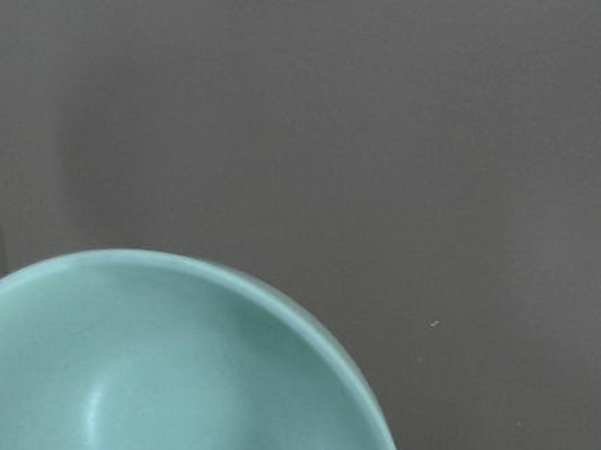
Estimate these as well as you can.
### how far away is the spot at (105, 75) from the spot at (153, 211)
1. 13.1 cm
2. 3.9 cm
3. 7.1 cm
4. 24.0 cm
3

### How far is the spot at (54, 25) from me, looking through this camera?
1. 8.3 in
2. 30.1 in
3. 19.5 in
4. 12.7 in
4

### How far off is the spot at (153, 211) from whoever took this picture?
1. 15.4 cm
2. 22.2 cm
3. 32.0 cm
3

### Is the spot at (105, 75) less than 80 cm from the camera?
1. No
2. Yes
2

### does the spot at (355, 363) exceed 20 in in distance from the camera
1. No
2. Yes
1

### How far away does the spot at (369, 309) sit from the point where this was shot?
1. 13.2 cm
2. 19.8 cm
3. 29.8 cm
3

